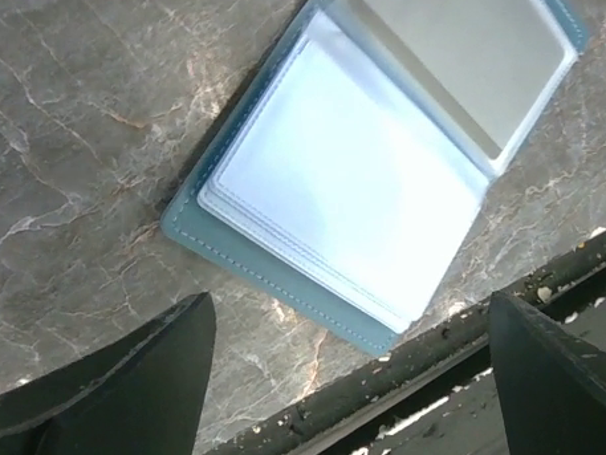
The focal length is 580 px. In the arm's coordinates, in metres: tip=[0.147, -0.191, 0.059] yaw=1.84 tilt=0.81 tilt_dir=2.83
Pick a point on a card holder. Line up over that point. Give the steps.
Card holder: at (378, 125)
Spot straight below the gripper: (283, 267)
Offset right in the image ≈ 0.035 m
Offset up in the image ≈ 0.044 m
Image right, in the arm's axes = (cos(yaw), sin(yaw)) = (cos(1.84), sin(1.84)) = (-0.266, 0.964)
Image up, in the arm's axes = (-sin(yaw), cos(yaw)) = (-0.964, -0.266)
Move = offset right × image right + offset up × image up = 0.035 × (-0.266, 0.964) + 0.044 × (-0.964, -0.266) = (-0.052, 0.022) m
Target = tip + move = (0.147, -0.191) + (-0.052, 0.022) = (0.095, -0.169) m
Length of the move = √((-0.052)² + 0.022²) = 0.056 m
Lined up before the move (within 0.02 m)? 0.056 ≥ 0.02, so no
